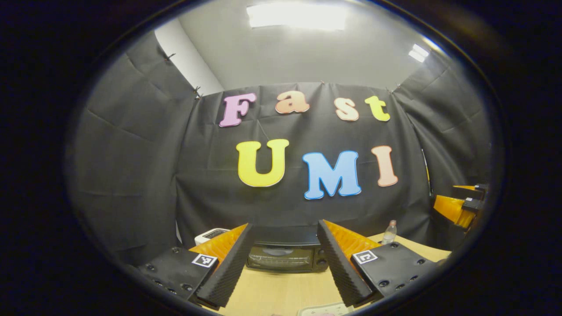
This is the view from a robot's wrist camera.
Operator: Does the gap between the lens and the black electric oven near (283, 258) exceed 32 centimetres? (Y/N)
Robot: Y
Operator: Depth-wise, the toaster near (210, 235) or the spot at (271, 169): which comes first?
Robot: the toaster near (210, 235)
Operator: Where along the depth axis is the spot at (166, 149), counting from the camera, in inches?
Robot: 29.9 inches
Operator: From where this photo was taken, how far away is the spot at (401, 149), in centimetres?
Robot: 80.5 centimetres
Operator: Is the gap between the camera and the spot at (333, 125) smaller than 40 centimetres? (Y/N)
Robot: N
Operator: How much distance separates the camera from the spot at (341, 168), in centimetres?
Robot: 83.5 centimetres
